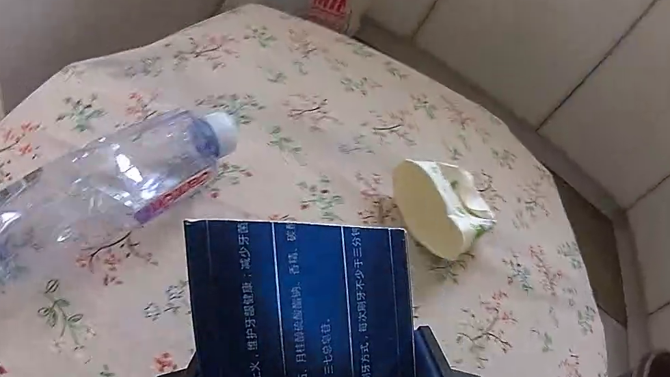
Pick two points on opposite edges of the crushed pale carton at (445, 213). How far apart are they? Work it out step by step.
True size ≈ 8.5 cm
Edge pixels: (415, 160), (469, 253)
Size in the image = √((469 - 415)² + (253 - 160)²) = 108 px
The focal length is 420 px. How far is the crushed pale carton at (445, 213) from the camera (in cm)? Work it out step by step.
Distance = focal length · true size / size in the image = 420 · 8.5 / 108 = 33.1 cm
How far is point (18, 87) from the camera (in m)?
0.383
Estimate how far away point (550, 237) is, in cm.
43.5
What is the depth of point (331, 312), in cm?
10.0
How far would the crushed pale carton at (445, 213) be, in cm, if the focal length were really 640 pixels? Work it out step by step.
Distance = focal length · true size / size in the image = 640 · 8.5 / 108 = 50.4 cm
